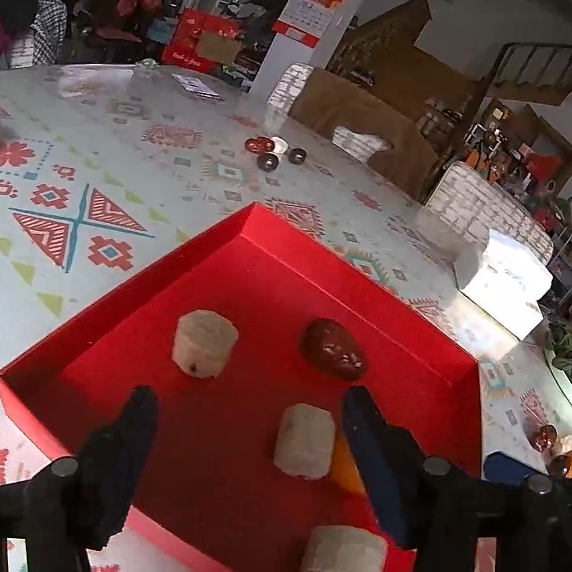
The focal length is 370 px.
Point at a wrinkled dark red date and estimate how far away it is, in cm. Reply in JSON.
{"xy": [333, 349], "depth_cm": 21.9}
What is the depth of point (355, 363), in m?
0.222
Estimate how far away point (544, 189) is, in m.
2.233
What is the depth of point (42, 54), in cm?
72.6
